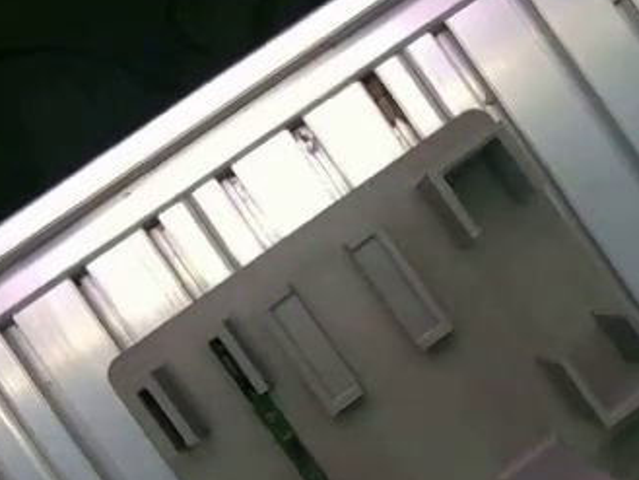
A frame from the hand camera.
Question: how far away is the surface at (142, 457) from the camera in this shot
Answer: 34.7 cm

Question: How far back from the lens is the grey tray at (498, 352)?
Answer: 33.8 cm

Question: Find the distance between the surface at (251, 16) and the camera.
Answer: 118.4 cm

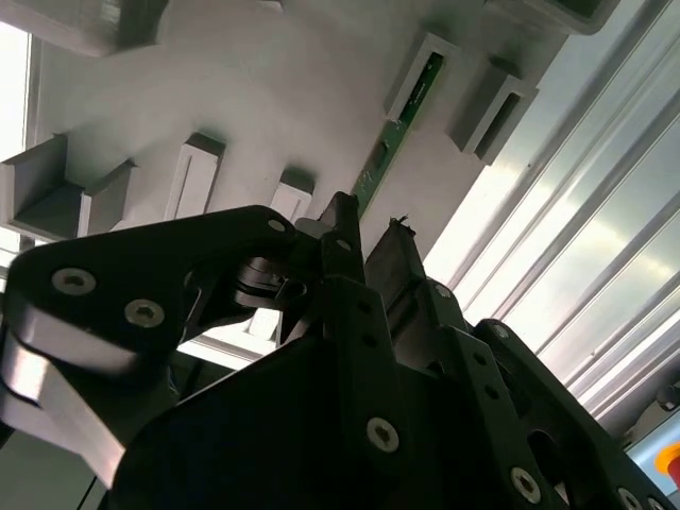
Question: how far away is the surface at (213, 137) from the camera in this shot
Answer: 20.1 cm

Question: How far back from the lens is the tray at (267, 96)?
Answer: 19.0 cm

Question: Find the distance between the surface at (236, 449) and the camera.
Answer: 5.9 cm

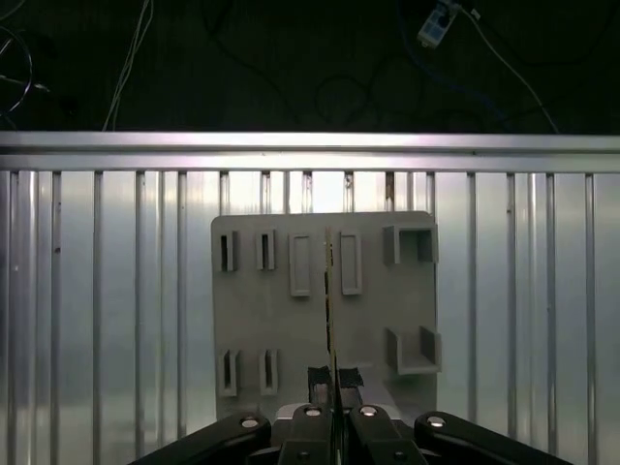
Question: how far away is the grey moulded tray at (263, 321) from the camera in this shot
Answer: 35.5 cm

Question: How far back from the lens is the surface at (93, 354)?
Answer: 36.0 cm

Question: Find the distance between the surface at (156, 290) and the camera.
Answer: 36.3 cm

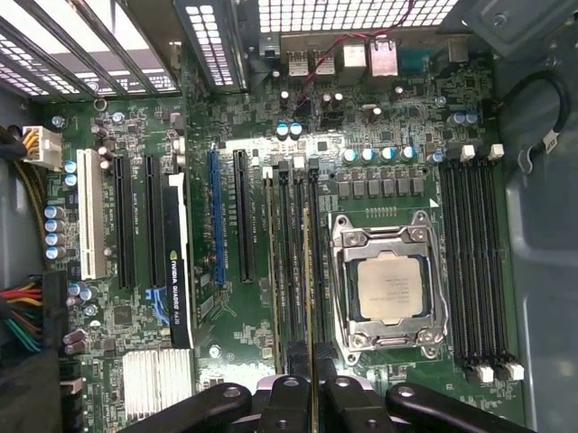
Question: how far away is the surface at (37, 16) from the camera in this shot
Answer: 16.1 cm

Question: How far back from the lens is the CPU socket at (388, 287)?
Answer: 24.3 cm

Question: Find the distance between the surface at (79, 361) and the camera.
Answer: 24.0 cm

